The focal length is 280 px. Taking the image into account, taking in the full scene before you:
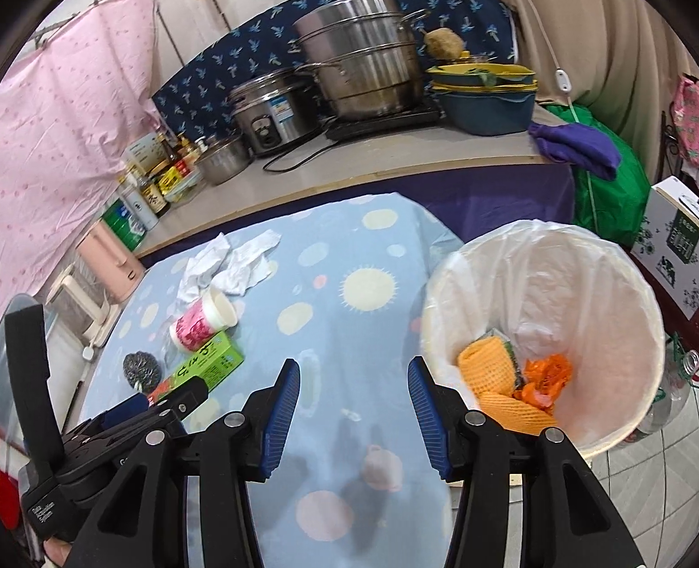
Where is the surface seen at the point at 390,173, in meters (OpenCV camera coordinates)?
(0.069, -0.191, 0.448)

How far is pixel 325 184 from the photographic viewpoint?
0.48 metres

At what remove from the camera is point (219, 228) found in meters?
0.58

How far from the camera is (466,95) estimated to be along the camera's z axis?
1.296 feet

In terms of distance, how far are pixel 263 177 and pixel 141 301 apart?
16.69 inches

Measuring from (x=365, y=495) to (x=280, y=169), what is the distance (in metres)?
0.68

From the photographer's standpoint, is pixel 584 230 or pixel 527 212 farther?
pixel 527 212

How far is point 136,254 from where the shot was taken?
70.8 cm

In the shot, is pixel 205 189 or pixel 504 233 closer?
pixel 504 233

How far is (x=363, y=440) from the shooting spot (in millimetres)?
205

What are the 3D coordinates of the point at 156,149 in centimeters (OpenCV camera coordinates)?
(-85.1, -60.8, 91.0)

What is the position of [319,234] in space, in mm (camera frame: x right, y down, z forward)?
(-46, -76, 420)

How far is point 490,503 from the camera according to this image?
0.137 ft

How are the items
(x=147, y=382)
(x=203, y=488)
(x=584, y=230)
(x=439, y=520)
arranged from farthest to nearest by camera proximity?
(x=147, y=382) → (x=584, y=230) → (x=439, y=520) → (x=203, y=488)

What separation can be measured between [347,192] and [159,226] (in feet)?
2.36

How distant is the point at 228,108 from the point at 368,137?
73.3 cm

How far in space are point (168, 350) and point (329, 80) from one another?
0.63 m

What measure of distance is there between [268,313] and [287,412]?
25.6 centimetres

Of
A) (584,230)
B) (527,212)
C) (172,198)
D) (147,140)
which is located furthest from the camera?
(147,140)

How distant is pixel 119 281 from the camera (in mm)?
615

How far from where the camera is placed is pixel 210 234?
59.6cm

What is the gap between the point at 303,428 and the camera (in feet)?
0.74

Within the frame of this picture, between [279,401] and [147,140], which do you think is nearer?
[279,401]
